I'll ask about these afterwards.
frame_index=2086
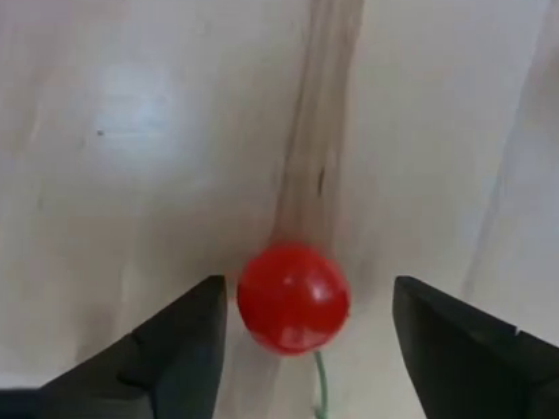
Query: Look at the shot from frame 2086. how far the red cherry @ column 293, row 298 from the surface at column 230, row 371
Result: Around 1.4 in, point to point.
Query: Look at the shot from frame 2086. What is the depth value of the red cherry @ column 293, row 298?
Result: 3.7 in, roughly.
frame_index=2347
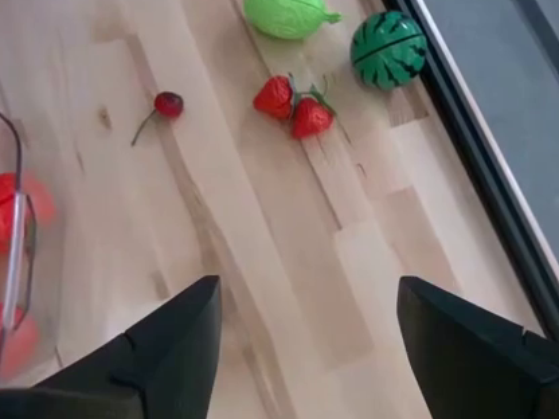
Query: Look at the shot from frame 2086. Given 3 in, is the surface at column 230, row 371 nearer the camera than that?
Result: No
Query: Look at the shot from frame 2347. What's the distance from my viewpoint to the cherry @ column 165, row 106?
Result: 13.7 in from the camera.
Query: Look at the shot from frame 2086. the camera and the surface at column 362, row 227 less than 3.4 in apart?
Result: No
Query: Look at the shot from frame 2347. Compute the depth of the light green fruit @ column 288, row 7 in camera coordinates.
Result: Somewhere near 14.1 in.
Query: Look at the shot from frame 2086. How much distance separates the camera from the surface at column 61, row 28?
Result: Somewhere near 3.9 in.
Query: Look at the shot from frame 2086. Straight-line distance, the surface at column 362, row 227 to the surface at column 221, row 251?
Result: About 1.4 in, straight-line.
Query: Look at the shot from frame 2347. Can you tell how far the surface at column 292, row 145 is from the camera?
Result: Maybe 14.6 in.
